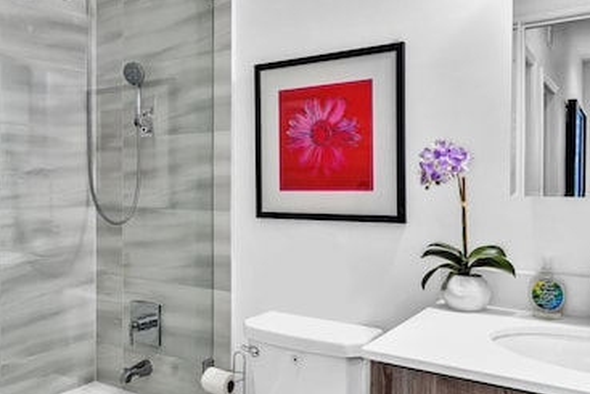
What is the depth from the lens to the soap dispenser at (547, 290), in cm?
138.0
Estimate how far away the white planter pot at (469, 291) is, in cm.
143.9
